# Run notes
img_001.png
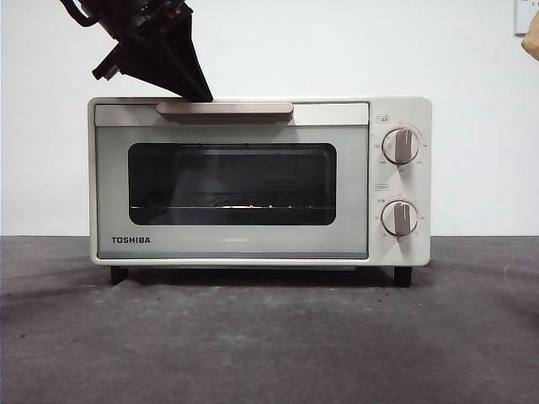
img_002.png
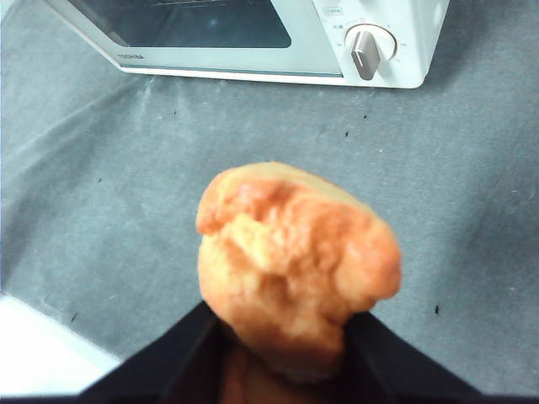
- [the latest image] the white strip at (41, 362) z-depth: 39 centimetres
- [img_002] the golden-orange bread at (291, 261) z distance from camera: 8 centimetres
